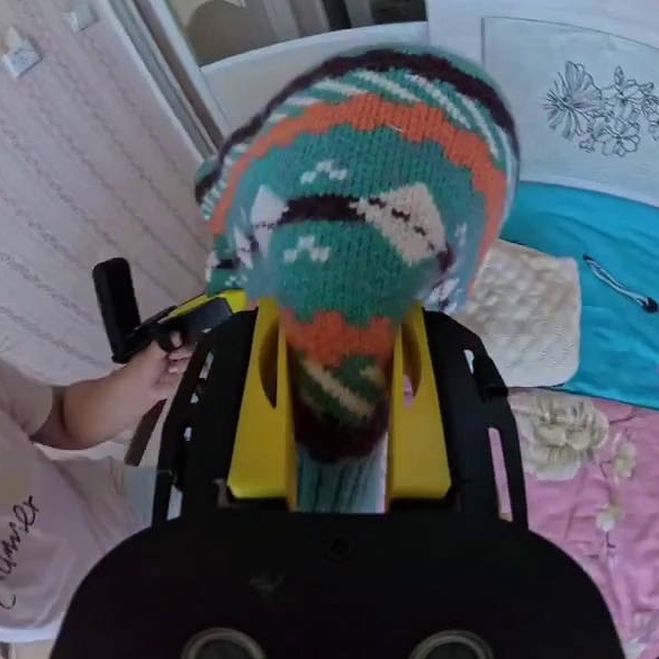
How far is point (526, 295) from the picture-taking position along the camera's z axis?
17.25 inches

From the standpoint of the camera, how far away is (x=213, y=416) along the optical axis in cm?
7.6

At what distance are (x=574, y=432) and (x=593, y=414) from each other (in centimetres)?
5.3

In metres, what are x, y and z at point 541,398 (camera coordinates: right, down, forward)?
(0.367, 0.128, 0.470)

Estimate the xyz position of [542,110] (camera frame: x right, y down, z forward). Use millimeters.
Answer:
(479, -480, 496)

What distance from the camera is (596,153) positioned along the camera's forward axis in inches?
19.61

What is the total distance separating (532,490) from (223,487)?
540 mm

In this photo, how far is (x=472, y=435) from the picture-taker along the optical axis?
0.069m

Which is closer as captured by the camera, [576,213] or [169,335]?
[169,335]

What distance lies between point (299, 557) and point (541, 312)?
50.6cm

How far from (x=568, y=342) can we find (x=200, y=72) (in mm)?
1384

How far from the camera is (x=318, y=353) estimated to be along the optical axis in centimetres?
9.2

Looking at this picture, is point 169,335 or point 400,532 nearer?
point 400,532

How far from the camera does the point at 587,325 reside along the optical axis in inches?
19.51

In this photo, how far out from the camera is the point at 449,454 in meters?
0.067

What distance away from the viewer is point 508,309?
1.465 feet

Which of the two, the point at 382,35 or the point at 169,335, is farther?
the point at 382,35

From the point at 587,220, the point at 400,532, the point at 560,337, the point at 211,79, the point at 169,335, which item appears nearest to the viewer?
the point at 400,532

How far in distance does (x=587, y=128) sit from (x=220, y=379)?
0.856m

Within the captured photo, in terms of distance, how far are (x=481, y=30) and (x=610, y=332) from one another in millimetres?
683

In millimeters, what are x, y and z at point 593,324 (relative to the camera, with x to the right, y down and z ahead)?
(522, 2, 493)

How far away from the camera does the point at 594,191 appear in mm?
574

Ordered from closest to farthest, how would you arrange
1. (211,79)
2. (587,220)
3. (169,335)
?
(169,335) < (587,220) < (211,79)
